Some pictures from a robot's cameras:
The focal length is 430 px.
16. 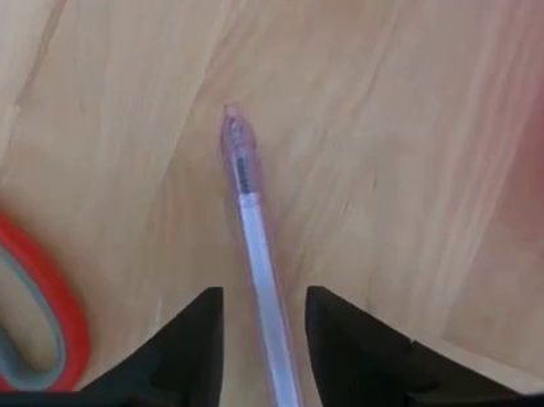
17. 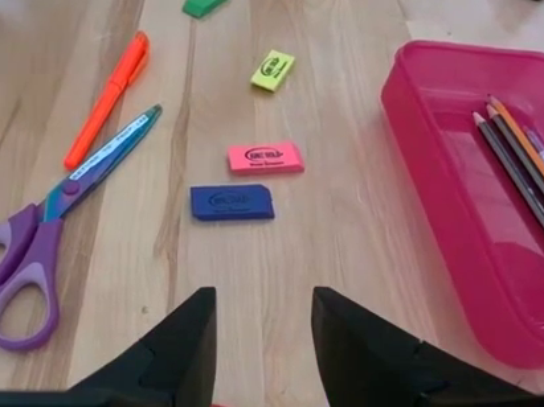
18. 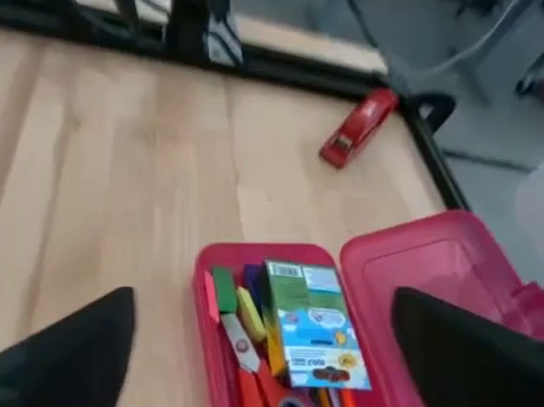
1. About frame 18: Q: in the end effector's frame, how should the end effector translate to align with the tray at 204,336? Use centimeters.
2.6 to the left; 15.5 down
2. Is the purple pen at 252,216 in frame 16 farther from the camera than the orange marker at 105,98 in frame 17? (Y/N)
N
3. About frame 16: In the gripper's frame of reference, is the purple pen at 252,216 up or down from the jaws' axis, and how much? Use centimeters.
1.6 up
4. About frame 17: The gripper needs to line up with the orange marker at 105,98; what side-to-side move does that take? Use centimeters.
9.2 to the left
